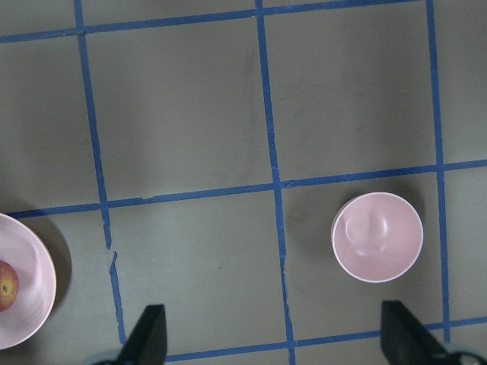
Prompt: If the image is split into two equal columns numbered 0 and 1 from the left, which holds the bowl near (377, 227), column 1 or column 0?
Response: Column 1.

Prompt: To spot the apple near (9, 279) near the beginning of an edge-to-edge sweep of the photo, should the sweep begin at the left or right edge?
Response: Left.

